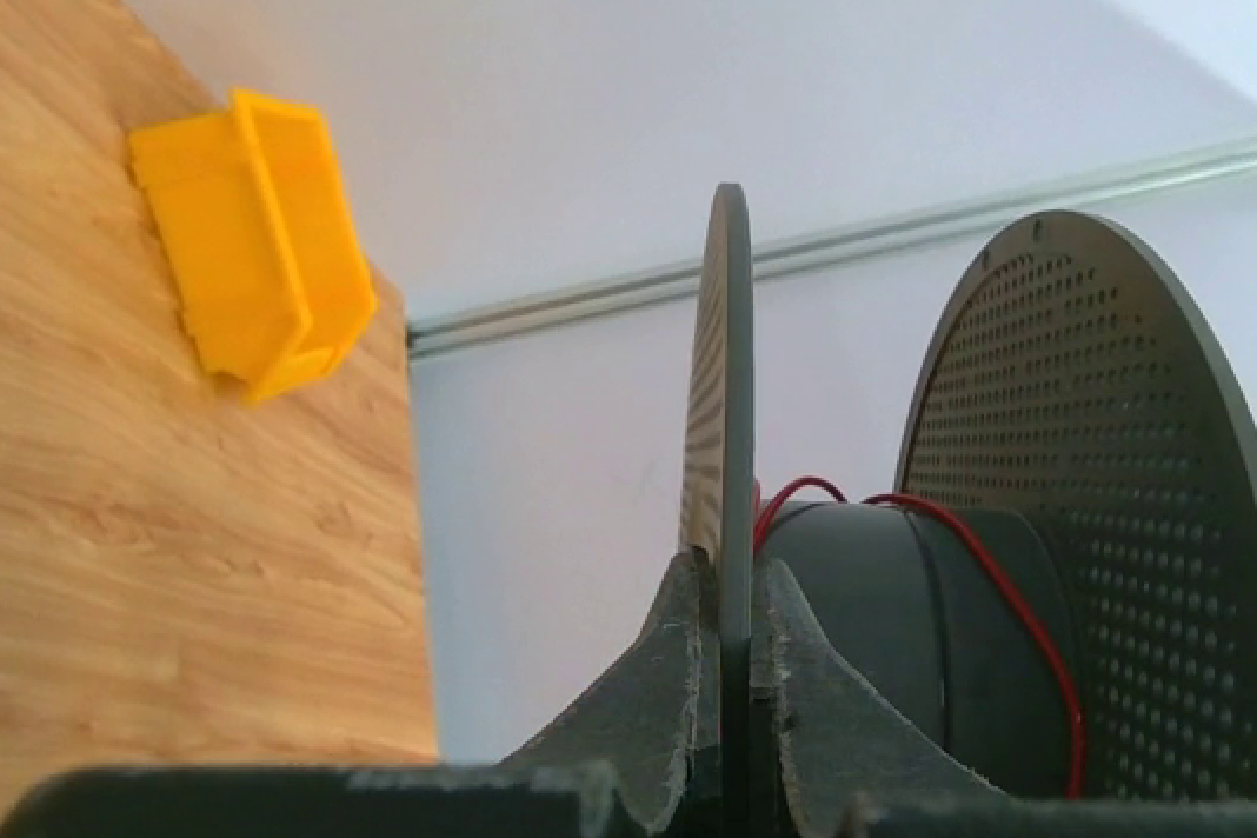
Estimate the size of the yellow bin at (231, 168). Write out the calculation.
Real span ≈ 17.4 cm
Opposite edges: (218, 113), (306, 382)
Span in pixels = √((306 − 218)² + (382 − 113)²) = 283 px
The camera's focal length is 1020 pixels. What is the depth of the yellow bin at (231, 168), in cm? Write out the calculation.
Distance from the camera = focal length × real span ÷ span in pixels = 1020 × 17.4 ÷ 283 = 62.7 cm
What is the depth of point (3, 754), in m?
0.422
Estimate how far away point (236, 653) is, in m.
0.603
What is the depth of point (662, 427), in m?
1.018
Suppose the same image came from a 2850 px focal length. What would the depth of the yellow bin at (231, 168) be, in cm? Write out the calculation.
Distance from the camera = focal length × real span ÷ span in pixels = 2850 × 17.4 ÷ 283 = 175.2 cm
